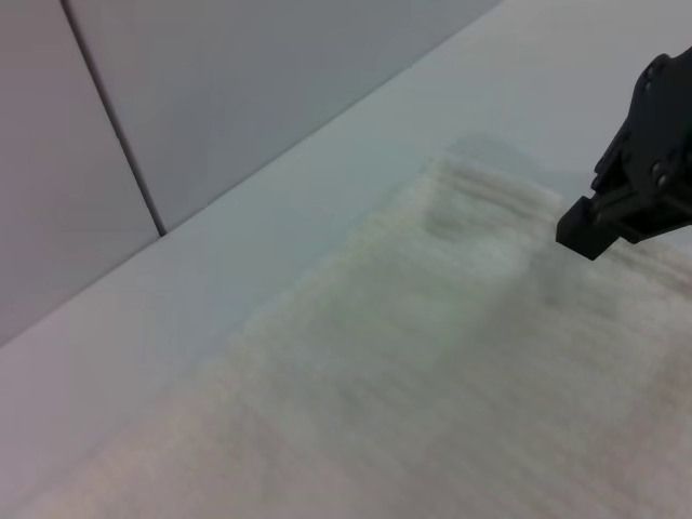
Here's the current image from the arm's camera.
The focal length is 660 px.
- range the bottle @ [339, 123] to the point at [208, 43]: not in the image
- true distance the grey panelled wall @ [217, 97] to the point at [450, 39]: 22.0 cm
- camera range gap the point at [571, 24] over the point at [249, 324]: 16.5 cm
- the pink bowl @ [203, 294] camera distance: can't see any pink bowl
